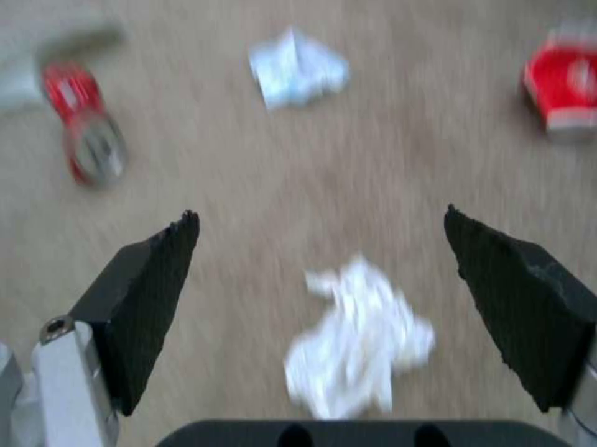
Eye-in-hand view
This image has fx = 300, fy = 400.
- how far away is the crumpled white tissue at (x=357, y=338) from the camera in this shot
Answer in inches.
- Approx. 9 inches
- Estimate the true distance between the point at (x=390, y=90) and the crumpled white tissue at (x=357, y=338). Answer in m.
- Approx. 0.31 metres
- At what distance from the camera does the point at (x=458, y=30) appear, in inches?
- Approx. 21 inches
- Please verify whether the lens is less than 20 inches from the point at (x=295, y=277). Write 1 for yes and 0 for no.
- 1
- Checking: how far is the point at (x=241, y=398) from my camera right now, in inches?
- Approx. 9 inches
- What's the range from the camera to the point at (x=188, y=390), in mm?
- Approx. 227 millimetres
